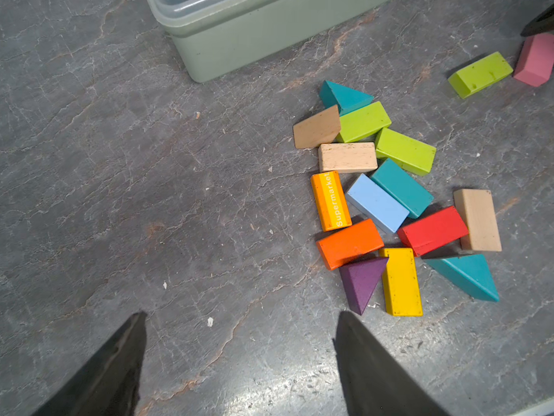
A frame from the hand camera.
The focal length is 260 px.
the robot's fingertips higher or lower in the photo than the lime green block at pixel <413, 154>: lower
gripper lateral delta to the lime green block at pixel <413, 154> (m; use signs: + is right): 0.192
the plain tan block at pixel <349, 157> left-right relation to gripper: right
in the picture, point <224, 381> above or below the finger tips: below
